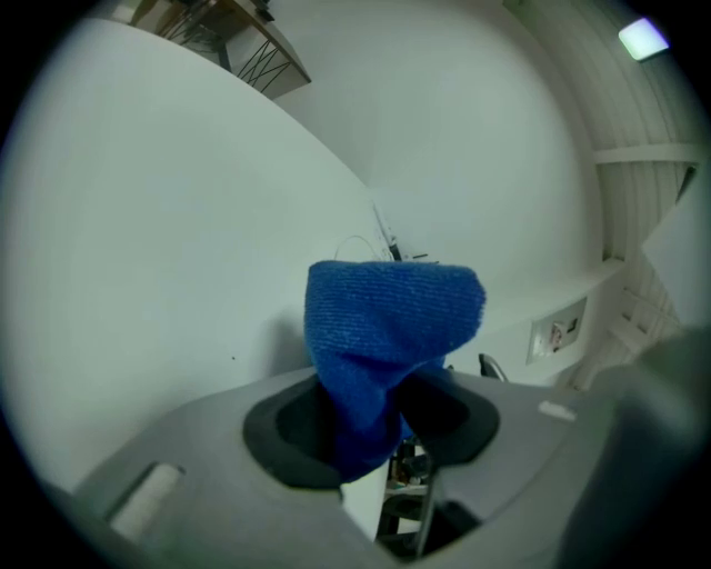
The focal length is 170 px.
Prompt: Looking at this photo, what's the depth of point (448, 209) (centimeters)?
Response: 86.4 centimeters

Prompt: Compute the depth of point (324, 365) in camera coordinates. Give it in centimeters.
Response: 7.5 centimeters

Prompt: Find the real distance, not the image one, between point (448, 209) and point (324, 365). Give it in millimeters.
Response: 1056 millimeters

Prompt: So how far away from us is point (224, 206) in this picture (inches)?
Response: 3.6 inches

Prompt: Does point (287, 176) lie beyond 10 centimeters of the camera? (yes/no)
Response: yes

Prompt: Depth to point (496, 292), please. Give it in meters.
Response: 0.953 meters

